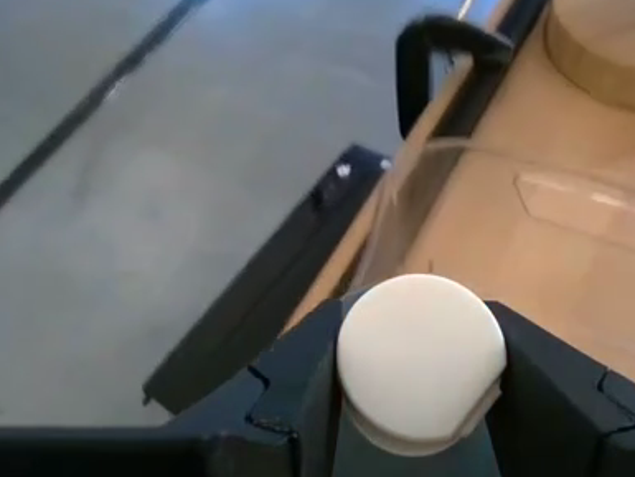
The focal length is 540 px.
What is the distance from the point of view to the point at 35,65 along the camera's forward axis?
1791mm

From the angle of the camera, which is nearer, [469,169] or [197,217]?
[469,169]

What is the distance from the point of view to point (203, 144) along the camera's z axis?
152.7cm

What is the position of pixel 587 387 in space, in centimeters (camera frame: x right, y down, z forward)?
(3.5, 1.9, 6.7)

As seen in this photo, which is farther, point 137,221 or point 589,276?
point 137,221

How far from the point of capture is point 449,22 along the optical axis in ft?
1.133

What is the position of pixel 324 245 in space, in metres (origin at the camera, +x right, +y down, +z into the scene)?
(0.011, 0.009, 0.730)

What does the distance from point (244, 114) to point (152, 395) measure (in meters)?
1.051

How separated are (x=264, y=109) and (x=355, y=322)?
153.5 cm

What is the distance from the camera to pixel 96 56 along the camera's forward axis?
177.2 centimetres

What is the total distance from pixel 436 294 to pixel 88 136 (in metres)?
1.687

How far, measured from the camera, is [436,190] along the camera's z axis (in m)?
0.327

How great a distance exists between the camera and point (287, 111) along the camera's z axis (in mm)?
1548

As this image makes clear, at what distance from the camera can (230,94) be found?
1.612 metres

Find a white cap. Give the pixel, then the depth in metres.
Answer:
(421, 354), 0.083 metres

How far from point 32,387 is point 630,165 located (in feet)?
4.238

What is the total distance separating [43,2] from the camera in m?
1.957

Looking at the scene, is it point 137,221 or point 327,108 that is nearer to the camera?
point 137,221
